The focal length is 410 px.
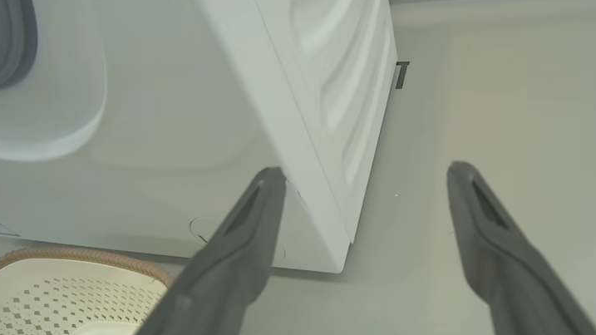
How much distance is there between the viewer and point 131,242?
1.898ft

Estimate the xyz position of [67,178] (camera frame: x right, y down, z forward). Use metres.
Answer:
(-0.238, 0.009, 0.477)

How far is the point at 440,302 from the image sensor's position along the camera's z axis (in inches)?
17.71

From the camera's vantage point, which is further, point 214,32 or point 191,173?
point 191,173

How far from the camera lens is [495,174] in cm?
52.9

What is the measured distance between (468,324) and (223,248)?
0.42 meters

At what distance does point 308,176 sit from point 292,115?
0.07 metres

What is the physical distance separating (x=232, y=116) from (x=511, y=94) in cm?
50.3

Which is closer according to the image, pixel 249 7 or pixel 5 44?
pixel 249 7

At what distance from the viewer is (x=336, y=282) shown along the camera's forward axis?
508 millimetres

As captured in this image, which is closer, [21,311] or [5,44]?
[5,44]

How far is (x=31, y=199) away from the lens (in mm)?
558

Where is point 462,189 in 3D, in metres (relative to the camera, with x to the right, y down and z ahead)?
(0.040, 0.006, 0.097)

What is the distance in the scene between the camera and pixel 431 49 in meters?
0.76

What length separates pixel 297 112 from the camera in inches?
14.06

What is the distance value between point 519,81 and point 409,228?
1.089ft

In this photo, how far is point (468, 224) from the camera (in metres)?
0.09

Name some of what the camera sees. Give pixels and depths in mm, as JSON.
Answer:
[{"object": "washing machine", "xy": [234, 32], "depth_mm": 269}]
